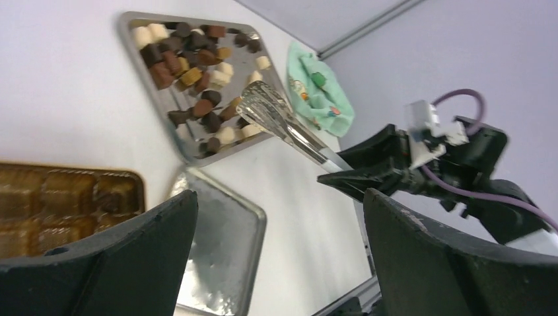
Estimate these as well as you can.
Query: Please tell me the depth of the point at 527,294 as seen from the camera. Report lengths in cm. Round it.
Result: 5
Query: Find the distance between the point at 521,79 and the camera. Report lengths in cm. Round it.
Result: 65
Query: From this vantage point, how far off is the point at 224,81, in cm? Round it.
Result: 53
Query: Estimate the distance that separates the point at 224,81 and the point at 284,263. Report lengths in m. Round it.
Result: 0.35
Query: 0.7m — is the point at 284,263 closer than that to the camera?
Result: Yes
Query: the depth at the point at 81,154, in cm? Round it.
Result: 33
